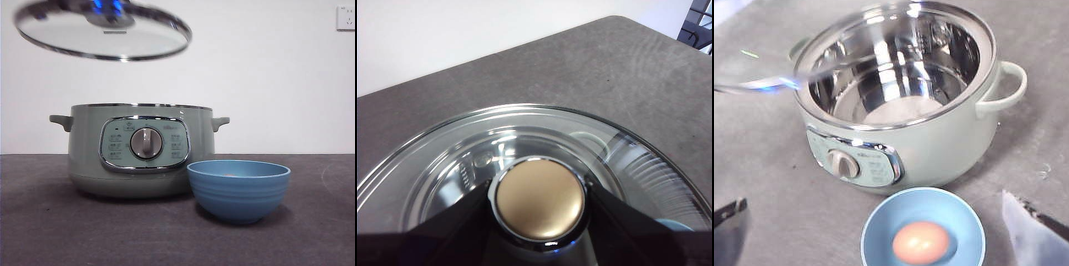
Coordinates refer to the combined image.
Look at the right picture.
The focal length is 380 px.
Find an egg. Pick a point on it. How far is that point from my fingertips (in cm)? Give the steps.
Where the fingertips would meet: pixel (880, 208), depth ~ 13.4 cm
Egg: pixel (922, 243), depth ~ 38.3 cm
Forward = object depth - fingertip depth = 38.3 - 13.4 = 24.9 cm
Right of the fingertips ~ 4.2 cm
Down from the fingertips ~ 8.3 cm
Distance = sqrt(forward**2 + right**2 + down**2) = sqrt(24.9**2 + 4.2**2 + 8.3**2) = 26.6 cm
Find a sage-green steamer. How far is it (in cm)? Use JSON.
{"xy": [941, 153], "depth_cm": 39.8}
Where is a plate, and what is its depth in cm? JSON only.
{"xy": [874, 258], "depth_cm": 38.7}
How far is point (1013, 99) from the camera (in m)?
0.378
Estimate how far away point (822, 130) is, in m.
0.404
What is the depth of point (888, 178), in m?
0.406
